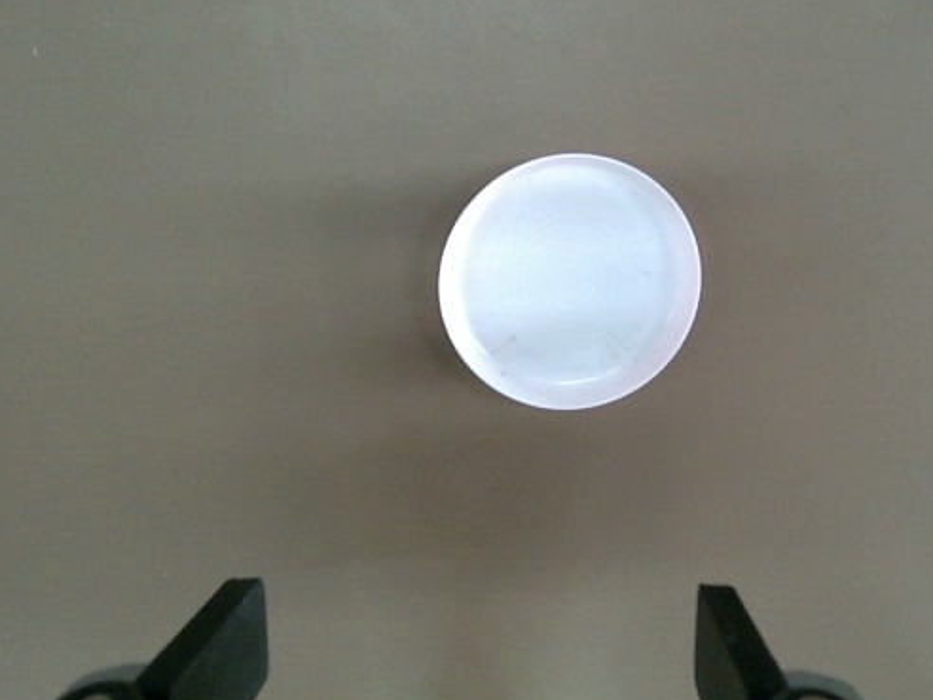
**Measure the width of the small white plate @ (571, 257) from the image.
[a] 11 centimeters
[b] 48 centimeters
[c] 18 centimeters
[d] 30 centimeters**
c

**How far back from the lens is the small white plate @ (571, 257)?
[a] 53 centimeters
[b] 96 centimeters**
a

